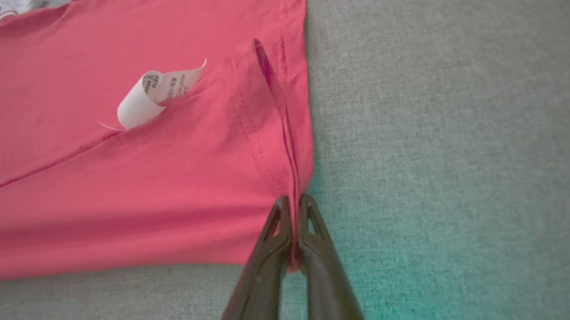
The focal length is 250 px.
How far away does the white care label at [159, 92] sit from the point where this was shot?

around 141 mm

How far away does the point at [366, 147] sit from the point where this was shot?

around 117 mm

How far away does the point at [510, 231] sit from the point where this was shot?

around 89 mm

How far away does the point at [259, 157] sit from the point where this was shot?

around 123 mm

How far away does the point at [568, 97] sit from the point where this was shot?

around 103 mm

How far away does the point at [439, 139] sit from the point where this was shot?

around 110 mm

